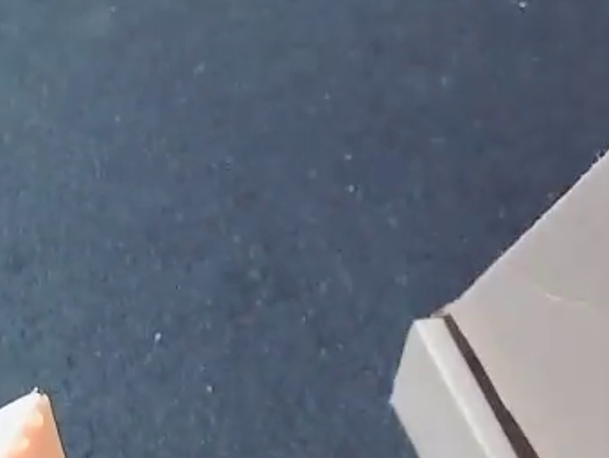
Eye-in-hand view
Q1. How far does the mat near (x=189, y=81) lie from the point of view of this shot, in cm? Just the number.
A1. 32.1

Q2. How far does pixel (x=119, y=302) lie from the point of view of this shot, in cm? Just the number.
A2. 29.8

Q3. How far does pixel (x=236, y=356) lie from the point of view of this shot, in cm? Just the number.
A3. 29.4

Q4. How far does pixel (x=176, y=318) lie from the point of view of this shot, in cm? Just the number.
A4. 29.7

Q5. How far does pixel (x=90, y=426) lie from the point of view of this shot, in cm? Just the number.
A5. 28.6

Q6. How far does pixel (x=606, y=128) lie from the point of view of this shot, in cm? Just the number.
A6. 32.2

